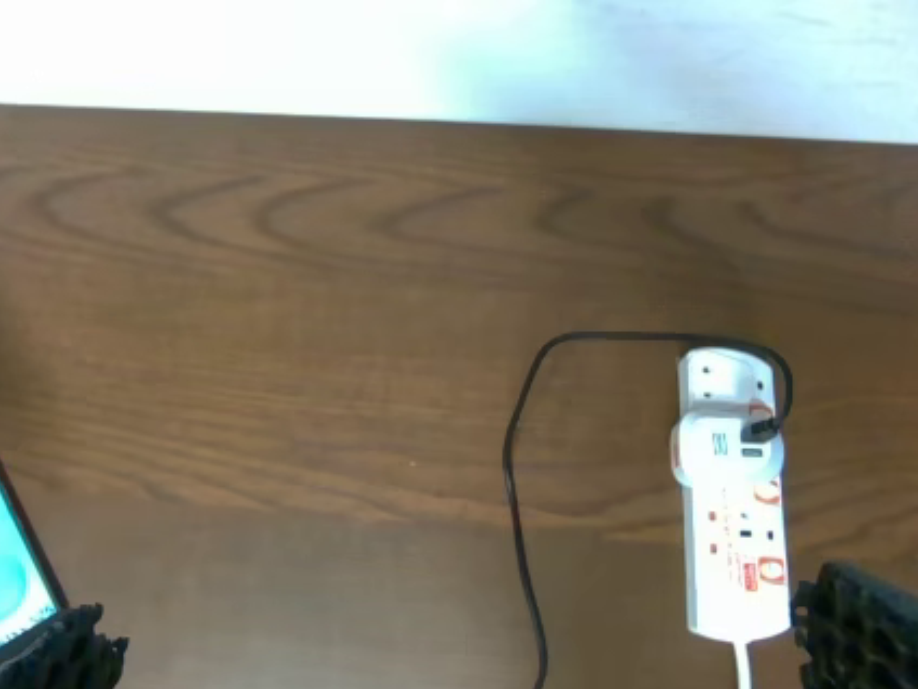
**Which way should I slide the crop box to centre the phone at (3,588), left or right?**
left

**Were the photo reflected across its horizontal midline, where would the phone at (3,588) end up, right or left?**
left

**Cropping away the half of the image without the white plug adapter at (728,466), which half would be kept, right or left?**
right

